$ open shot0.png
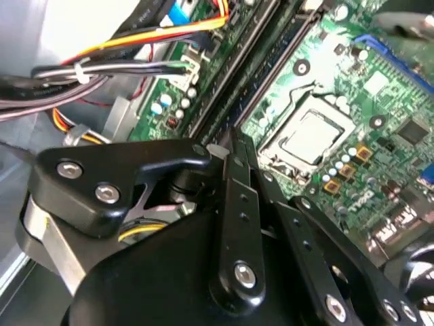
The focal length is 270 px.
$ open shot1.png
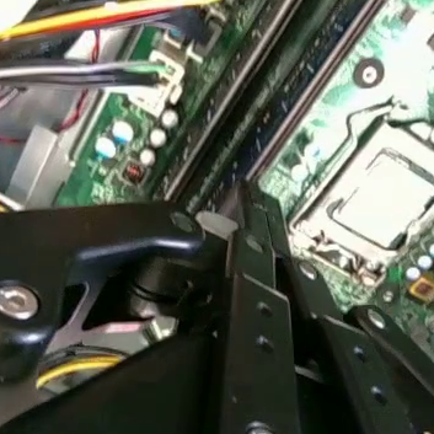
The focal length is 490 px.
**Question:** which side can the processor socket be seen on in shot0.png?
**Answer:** right

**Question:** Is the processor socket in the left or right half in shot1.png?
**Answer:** right

